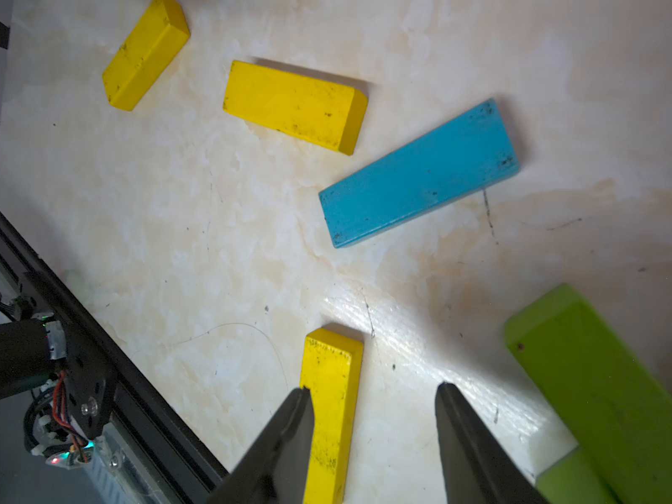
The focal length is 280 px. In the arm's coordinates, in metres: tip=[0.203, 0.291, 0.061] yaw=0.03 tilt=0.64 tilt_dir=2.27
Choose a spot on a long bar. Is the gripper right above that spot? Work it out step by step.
Long bar: at (330, 414)
Going straight down, the gripper lands at: (419, 352)
Gap right in the picture ≈ -0.044 m
Gap up in the picture ≈ -0.033 m
Picture right, in the arm's axes = (cos(yaw), sin(yaw)) = (cos(0.03), sin(0.03)) = (1.000, 0.030)
Picture up, in the arm's axes = (-sin(yaw), cos(yaw)) = (-0.030, 1.000)
Move = gap right × picture right + gap up × picture up = -0.044 × (1.000, 0.030) + (-0.033) × (-0.030, 1.000) = (-0.043, -0.034) m
Target = tip + move = (0.203, 0.291) + (-0.043, -0.034) = (0.160, 0.257) m
Length of the move = √((-0.043)² + (-0.034)²) = 0.055 m
Lined up (within 0.02 m)? 0.055 ≥ 0.02, so no
